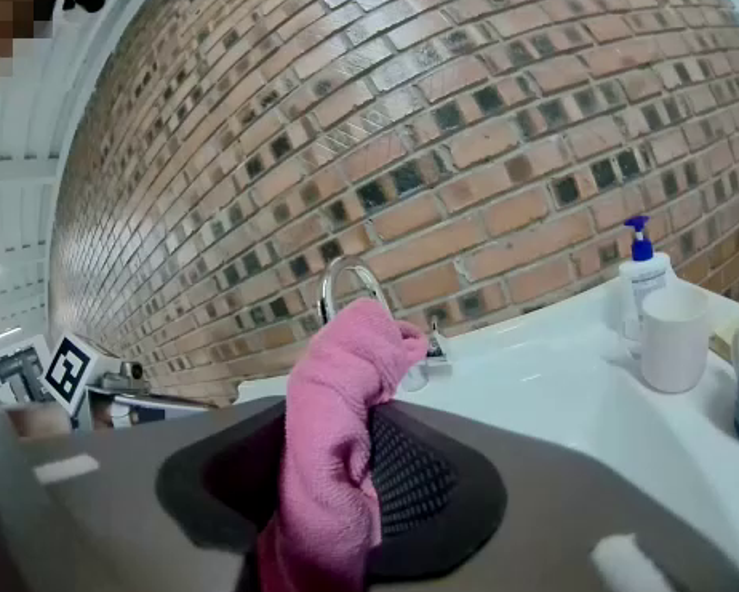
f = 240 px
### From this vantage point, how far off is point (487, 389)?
34.3 cm.

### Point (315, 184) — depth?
41.9 cm.

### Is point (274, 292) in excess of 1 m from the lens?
No.

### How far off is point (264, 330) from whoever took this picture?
55.7 cm.

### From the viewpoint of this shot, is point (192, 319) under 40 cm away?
No.

